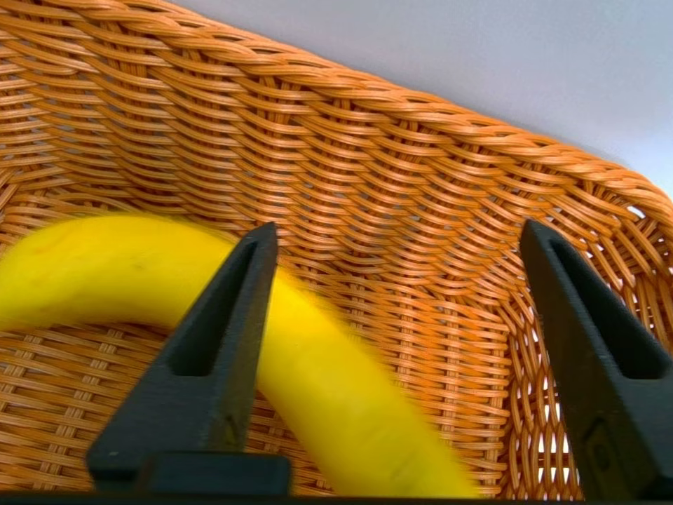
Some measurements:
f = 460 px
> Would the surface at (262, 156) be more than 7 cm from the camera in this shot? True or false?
True
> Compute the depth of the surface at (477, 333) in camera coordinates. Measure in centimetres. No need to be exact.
21 cm
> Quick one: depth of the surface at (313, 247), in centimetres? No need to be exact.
20 cm
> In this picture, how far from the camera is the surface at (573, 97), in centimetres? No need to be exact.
16 cm
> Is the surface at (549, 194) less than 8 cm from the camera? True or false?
False
